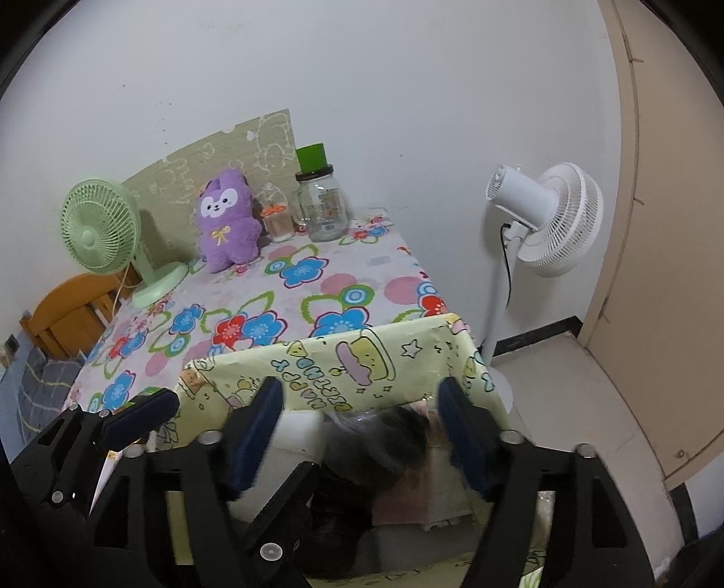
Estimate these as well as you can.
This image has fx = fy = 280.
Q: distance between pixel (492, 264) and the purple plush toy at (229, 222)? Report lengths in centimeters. I get 72.7 centimeters.
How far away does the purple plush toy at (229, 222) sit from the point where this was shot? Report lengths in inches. 19.5 inches from the camera.
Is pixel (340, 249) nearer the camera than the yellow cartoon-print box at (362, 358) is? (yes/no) No.
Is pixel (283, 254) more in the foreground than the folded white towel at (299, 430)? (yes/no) No.
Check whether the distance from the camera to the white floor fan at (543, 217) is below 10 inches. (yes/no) No.
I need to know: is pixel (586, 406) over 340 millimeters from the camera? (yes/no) Yes.
